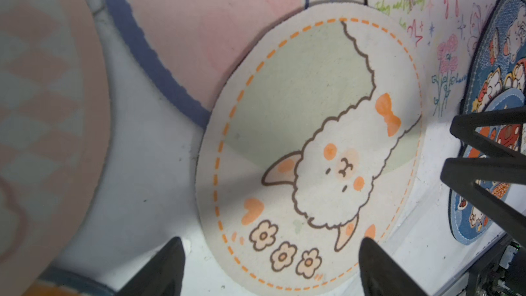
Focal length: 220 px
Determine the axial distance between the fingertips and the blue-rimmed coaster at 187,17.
Roughly 0.04 m ahead of the tips.
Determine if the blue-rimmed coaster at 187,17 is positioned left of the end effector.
yes
